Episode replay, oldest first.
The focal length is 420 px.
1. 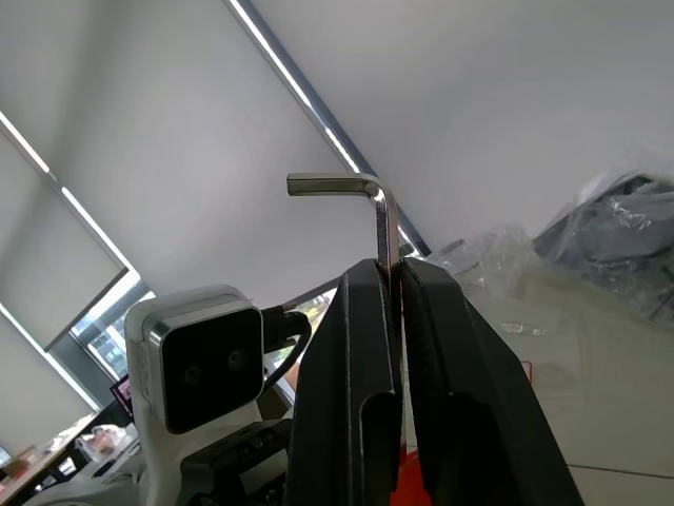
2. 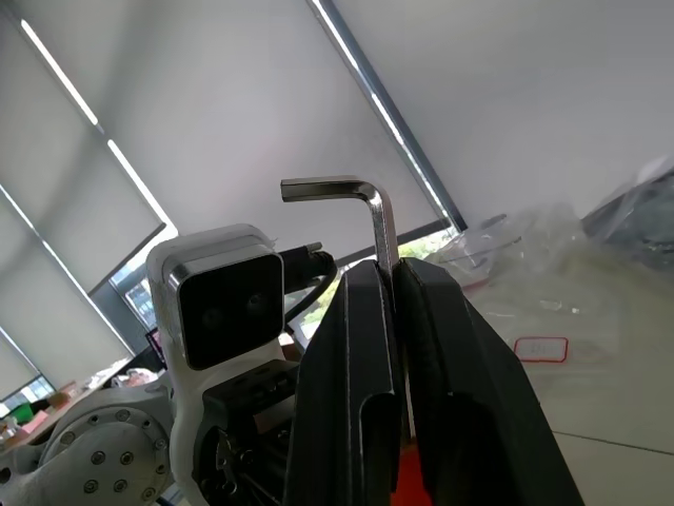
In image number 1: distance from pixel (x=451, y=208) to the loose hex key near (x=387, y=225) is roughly 86.1 centimeters
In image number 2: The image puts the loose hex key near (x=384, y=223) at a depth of 10.0 centimeters.
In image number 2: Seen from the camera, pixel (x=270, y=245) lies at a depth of 16.6 centimeters.
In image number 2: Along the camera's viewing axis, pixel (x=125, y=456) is 19.4 centimeters out.
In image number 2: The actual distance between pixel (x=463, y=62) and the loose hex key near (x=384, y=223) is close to 80.5 centimeters.
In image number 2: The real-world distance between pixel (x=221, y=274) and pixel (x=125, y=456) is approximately 11.6 centimeters.
